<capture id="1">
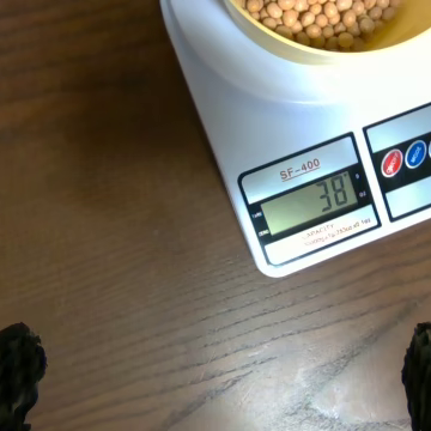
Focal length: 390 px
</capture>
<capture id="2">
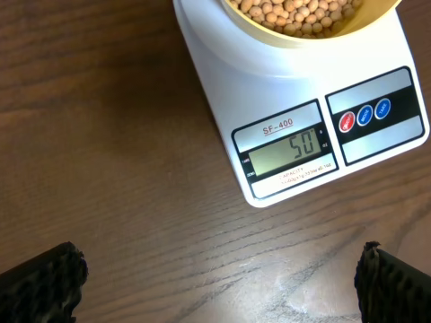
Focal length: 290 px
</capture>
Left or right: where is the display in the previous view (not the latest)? right
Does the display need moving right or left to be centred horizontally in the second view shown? left
